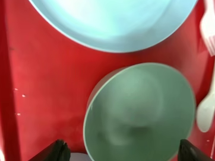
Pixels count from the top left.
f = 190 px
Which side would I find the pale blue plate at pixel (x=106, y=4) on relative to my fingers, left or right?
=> left
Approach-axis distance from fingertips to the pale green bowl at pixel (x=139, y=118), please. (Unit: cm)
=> approximately 12.3cm
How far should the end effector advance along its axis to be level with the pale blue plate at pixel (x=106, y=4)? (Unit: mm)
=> approximately 132mm
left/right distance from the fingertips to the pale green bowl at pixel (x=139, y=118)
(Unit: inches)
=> right: 0.8in
